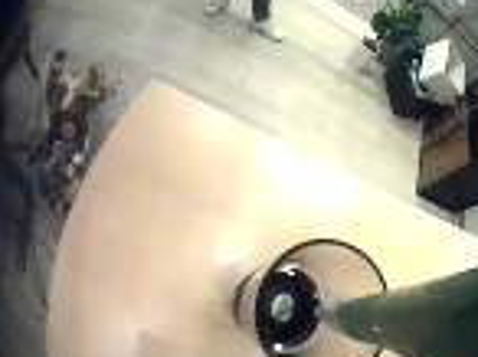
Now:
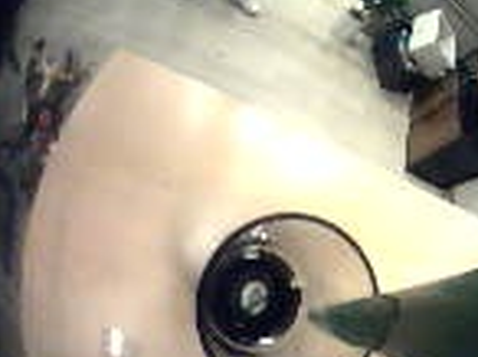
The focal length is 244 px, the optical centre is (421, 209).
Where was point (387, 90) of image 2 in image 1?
[400, 116]
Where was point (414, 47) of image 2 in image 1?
[424, 75]
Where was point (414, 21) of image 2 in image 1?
[424, 49]
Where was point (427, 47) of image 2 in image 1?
[437, 75]
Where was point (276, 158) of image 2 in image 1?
[300, 187]
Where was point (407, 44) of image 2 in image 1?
[418, 72]
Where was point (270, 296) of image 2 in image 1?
[296, 308]
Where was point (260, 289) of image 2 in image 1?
[287, 301]
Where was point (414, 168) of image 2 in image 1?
[425, 193]
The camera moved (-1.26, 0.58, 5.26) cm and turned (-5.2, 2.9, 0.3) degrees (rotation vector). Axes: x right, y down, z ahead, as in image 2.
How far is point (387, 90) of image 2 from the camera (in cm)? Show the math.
In image 1: (400, 116)
Lens distortion: too large to triangulate
Estimated depth ≈ 179.1 cm
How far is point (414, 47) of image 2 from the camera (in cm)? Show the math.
In image 1: (424, 75)
Lens distortion: too large to triangulate
Estimated depth ≈ 146.5 cm
